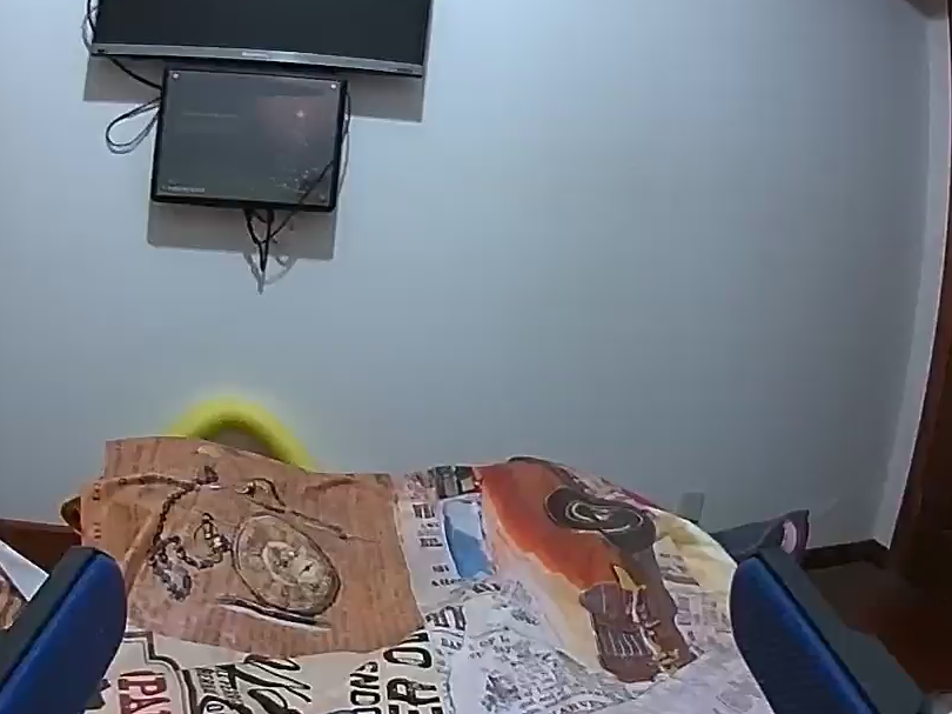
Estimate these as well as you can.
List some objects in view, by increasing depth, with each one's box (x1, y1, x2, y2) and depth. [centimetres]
1. small black monitor: [152, 66, 346, 212]; 143.0 cm
2. yellow round object: [169, 395, 313, 469]; 157.7 cm

